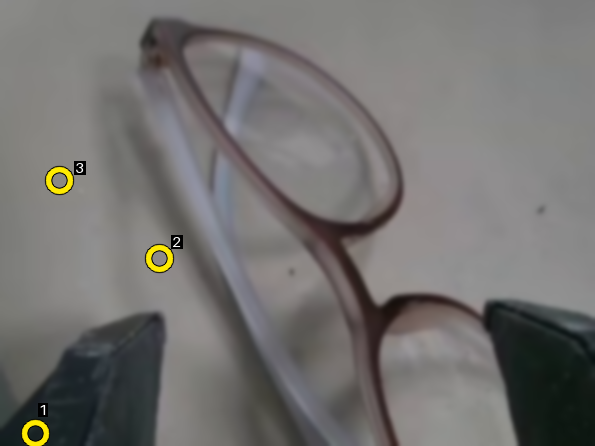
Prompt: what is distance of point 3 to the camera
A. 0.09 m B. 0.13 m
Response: B. 0.13 m

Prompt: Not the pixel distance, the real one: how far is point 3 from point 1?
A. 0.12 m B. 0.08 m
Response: B. 0.08 m

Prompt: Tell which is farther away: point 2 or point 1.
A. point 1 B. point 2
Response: B. point 2

